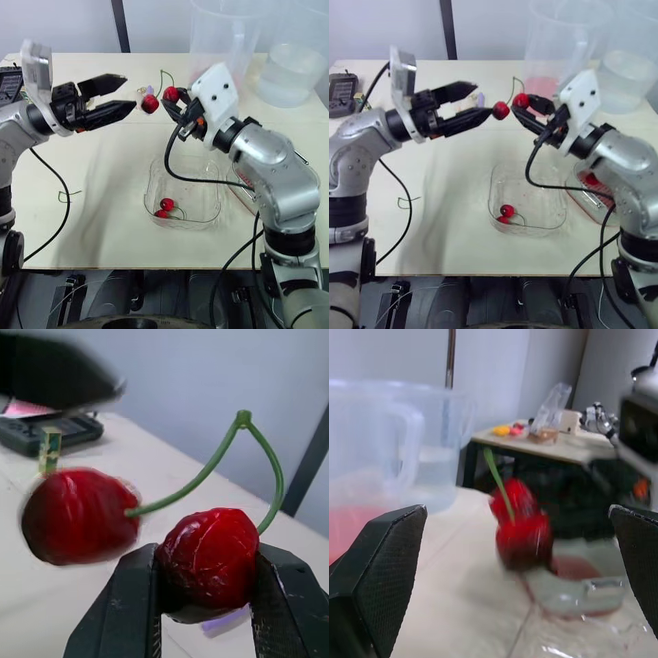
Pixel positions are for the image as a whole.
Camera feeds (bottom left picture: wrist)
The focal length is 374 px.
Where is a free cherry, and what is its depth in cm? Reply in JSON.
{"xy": [78, 518], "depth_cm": 8.9}
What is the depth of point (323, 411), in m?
0.732
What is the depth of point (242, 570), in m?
0.084
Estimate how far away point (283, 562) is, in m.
0.080
